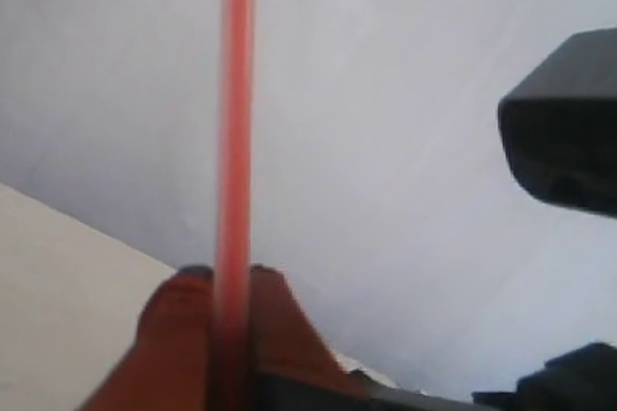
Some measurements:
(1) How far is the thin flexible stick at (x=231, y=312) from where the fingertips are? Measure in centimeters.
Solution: about 1.6 cm
